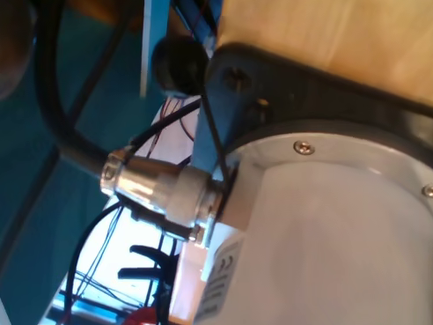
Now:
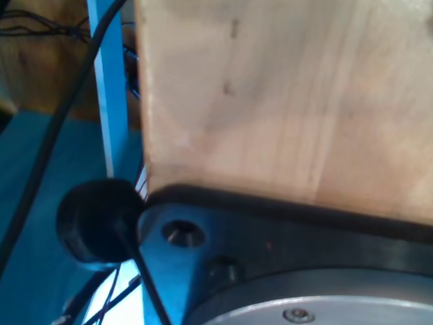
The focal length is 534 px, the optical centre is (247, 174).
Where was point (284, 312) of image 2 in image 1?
[295, 144]
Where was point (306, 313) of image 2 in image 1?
[309, 147]
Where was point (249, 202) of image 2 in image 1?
[284, 62]
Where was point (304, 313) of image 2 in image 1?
[307, 146]
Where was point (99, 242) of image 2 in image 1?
[178, 77]
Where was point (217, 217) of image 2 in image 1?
[262, 69]
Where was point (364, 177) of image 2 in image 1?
[364, 54]
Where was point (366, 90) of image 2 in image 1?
out of view
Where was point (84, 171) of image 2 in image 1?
[118, 76]
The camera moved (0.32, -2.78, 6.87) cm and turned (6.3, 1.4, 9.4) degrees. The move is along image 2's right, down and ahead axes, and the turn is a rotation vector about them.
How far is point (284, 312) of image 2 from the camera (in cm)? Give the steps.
Same point in image 1: (295, 144)
Lens distortion: small
Corrected for the turn = (295, 144) rotated by (-6.3, -1.4, -9.4) degrees = (281, 196)
Disparity in y = 196 - 312 = -116 px
Pixels from centre = 196 - 174 = 22 px
Depth = (focal length * move down - pixels from centre * move ahead) / disparity = (534 * (-2.78) - 22 * 6.87) / (-116) = (-1484.52 - 151.14) / (-116) = -1635.66 / (-116) = 14.1 cm
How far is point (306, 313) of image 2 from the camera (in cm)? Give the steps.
Same point in image 1: (309, 147)
Lens distortion: small
Corrected for the turn = (309, 147) rotated by (-6.3, -1.4, -9.4) degrees = (295, 197)
Disparity in y = 197 - 313 = -116 px
Pixels from centre = 197 - 174 = 23 px
Depth = (focal length * move down - pixels from centre * move ahead) / disparity = (534 * (-2.78) - 23 * 6.87) / (-116) = (-1484.52 - 158.01) / (-116) = -1642.53 / (-116) = 14.2 cm
